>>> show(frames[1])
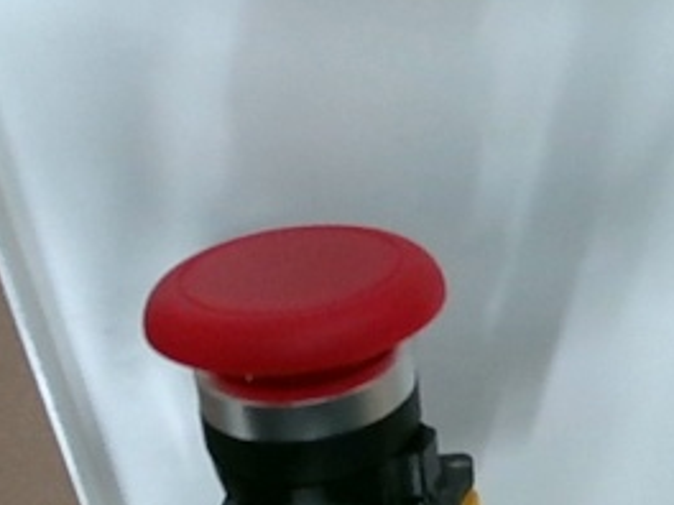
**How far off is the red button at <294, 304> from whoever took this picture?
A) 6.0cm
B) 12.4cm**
B

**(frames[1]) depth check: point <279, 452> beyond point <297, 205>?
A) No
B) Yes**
A

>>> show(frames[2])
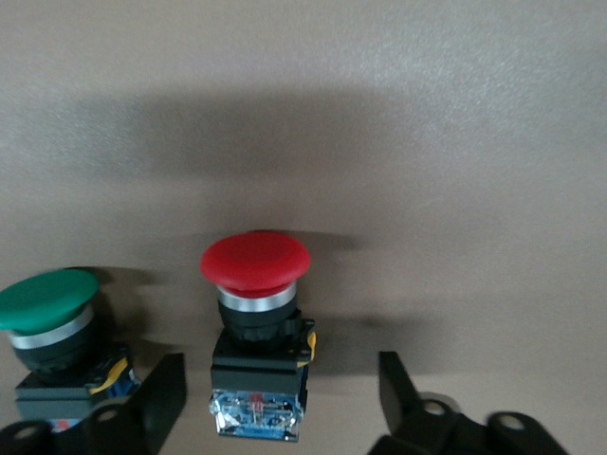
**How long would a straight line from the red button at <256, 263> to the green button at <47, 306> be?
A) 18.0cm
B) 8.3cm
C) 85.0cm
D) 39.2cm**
B

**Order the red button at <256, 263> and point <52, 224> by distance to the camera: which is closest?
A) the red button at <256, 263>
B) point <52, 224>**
A

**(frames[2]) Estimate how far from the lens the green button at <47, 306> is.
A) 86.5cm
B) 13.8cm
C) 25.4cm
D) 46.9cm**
B

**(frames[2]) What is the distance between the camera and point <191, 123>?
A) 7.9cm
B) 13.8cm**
B

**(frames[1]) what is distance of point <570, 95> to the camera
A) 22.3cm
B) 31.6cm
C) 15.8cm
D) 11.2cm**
A

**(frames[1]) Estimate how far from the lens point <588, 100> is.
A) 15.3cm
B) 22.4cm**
B

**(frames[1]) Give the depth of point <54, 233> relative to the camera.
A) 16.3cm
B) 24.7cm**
B

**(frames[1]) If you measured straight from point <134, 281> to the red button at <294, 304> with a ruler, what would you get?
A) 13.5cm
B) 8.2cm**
A

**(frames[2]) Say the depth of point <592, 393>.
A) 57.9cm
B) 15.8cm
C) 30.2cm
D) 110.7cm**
B

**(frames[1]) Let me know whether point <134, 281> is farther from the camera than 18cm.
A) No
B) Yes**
B

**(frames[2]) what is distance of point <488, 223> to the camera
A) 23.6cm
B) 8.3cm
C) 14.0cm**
C

